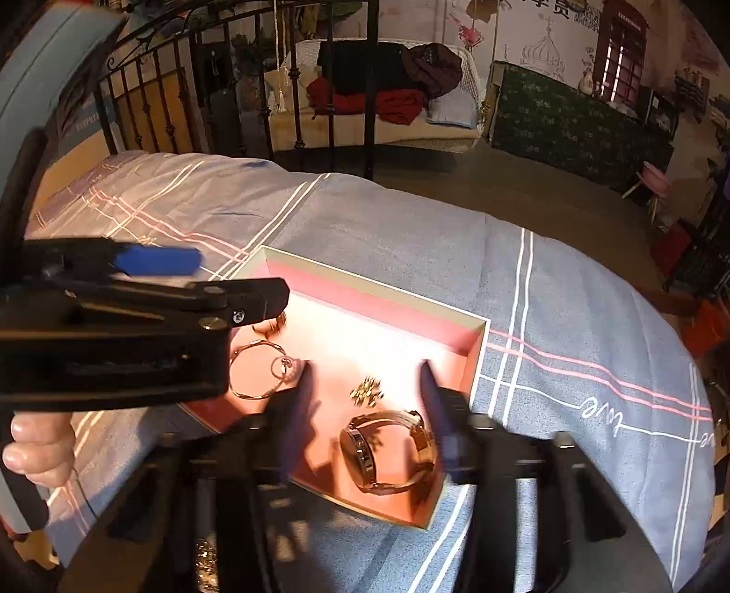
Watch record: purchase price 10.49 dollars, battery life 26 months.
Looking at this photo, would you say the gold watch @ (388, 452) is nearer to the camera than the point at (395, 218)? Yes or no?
Yes.
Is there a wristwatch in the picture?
Yes, there is.
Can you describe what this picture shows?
A gripper is held over an open pink-lined box with a watch and other jewellery in it, on a bed in a room with a black metal railing and a seat piled with fabric behind.
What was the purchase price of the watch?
10.49 dollars
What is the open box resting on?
It is resting on a bed with a blue-grey cover that has white and pink lines.
